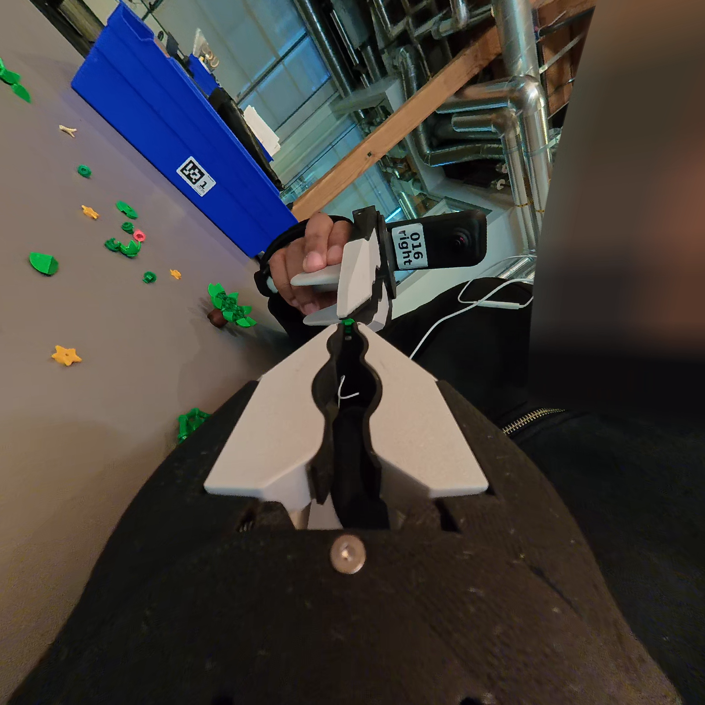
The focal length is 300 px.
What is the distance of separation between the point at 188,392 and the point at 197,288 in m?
0.134

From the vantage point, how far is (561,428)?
0.230m

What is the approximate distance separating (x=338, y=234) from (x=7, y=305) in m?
0.186

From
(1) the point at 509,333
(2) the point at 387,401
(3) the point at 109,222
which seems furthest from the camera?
(1) the point at 509,333

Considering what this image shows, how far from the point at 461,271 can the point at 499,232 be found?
1.803 ft

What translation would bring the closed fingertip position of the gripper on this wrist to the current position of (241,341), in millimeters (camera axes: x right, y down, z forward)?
(-106, 4, 130)

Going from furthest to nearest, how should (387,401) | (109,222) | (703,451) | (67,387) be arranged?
(109,222) → (703,451) → (67,387) → (387,401)

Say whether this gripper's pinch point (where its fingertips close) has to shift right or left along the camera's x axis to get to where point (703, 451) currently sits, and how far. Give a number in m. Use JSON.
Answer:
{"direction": "right", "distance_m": 0.226}

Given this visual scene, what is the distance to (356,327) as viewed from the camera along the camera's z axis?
0.127 m

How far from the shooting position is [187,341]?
0.691ft

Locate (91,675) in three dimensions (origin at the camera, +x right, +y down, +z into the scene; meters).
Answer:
(-0.034, 0.042, 0.038)

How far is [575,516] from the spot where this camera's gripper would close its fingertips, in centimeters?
19.4

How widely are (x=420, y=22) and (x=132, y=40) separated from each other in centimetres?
432.8

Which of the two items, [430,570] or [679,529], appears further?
[679,529]

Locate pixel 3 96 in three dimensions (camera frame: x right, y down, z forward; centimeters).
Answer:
(-25.1, -18.4, 21.3)

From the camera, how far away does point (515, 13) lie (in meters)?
1.959

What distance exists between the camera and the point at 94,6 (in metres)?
3.806

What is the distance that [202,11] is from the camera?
15.332 feet

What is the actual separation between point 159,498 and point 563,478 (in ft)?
0.812

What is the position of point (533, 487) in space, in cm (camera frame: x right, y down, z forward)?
(4.0, 2.9, 6.5)

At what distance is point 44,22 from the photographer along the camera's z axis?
38.7 cm

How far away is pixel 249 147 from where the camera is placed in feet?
4.692

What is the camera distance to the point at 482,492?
0.064 metres

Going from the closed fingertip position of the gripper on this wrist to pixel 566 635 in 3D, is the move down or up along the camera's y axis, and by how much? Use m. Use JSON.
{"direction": "down", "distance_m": 0.054}

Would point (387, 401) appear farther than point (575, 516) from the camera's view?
No

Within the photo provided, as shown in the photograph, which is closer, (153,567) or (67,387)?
(153,567)

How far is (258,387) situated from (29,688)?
0.064 meters
